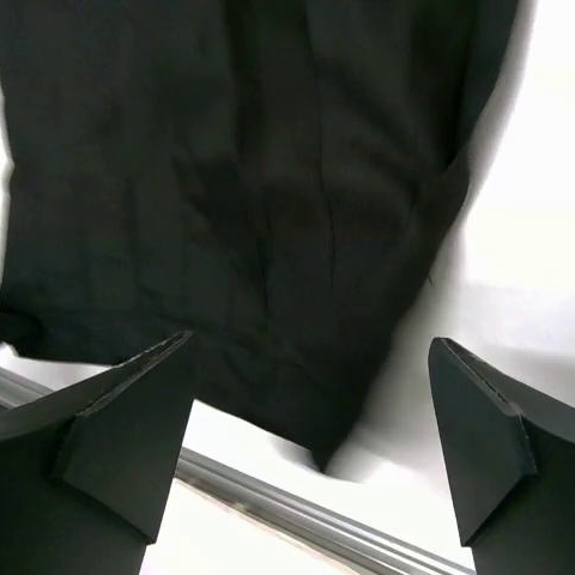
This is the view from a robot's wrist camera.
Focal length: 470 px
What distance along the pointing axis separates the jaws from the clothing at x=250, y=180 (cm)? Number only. 12.8
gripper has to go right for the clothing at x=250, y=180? no
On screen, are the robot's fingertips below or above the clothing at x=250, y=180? below
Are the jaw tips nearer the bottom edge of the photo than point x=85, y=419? no
